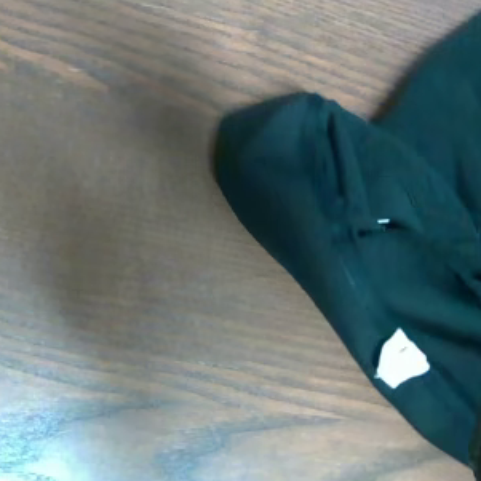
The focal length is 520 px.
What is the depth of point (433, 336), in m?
0.324
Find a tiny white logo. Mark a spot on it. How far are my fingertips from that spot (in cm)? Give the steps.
Where the fingertips would meet: pixel (211, 424), depth ≈ 9.5 cm
Tiny white logo: pixel (401, 365), depth ≈ 30.1 cm
Forward = object depth − fingertip depth = 30.1 − 9.5 = 20.6 cm
Right of the fingertips ≈ 10.9 cm
Down from the fingertips ≈ 3.8 cm
Straight-line distance = √(forward² + right² + down²) = √(20.6² + 10.9² + 3.8²) = 23.6 cm
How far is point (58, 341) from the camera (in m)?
0.287
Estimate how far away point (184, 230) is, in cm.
31.7
